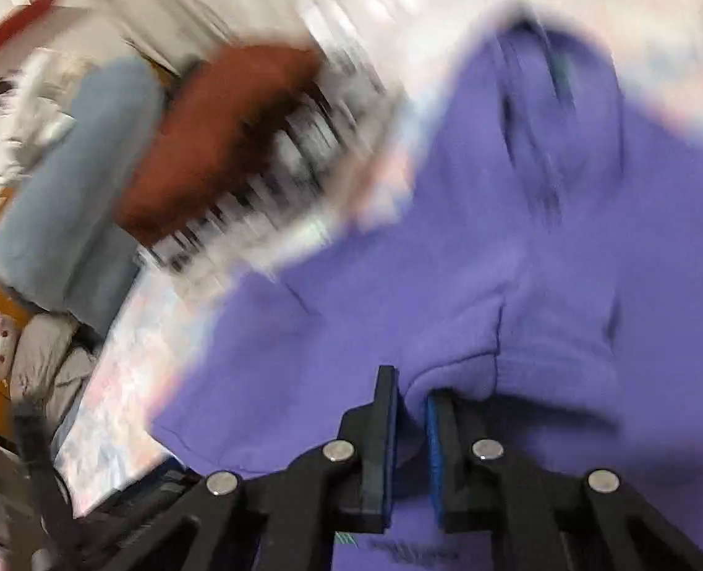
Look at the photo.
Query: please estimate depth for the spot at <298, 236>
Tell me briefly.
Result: About 35.6cm from the camera.
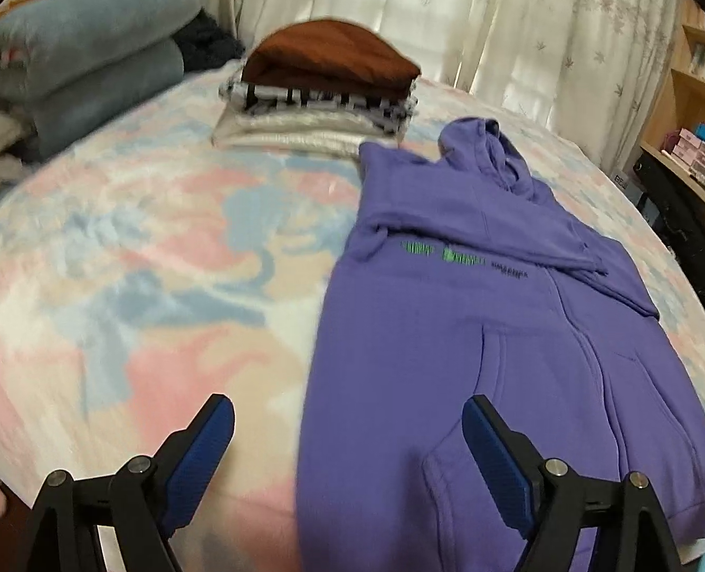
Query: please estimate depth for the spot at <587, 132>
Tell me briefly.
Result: About 105.2cm from the camera.
